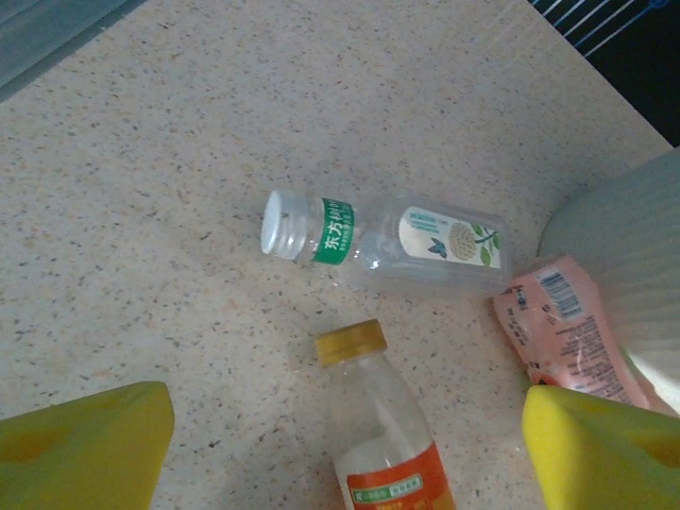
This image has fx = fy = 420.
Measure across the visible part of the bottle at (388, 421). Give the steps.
Physical size: about 5.3 cm
Edges: (331, 440), (421, 411)
Apparent size = sqrt((421 - 331)^2 + (440 - 411)^2) = 95 px
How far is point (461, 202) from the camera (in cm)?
35.1
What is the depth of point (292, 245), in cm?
23.6
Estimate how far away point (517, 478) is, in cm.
29.9
